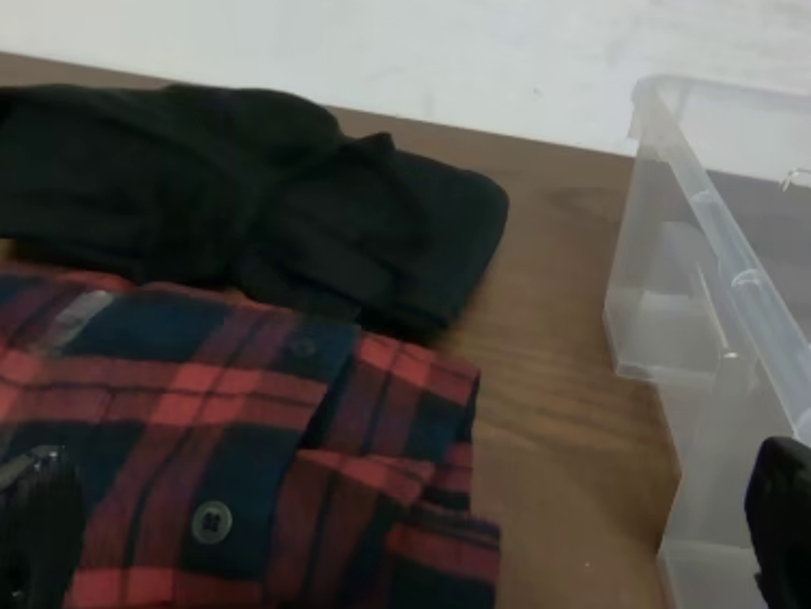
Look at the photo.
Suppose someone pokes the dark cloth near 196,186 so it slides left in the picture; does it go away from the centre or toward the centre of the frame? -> away from the centre
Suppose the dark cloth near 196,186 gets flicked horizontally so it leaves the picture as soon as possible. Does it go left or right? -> left
